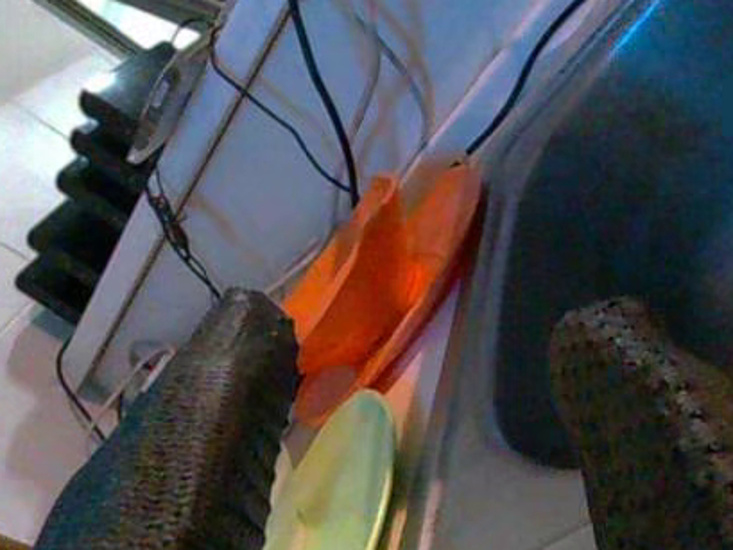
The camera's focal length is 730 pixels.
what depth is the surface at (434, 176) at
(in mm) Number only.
599
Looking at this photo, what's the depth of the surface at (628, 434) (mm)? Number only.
80
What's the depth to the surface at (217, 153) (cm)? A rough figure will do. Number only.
68
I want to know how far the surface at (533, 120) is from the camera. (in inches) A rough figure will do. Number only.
20
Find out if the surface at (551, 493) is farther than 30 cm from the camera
No.
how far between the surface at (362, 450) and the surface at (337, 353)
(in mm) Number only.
125
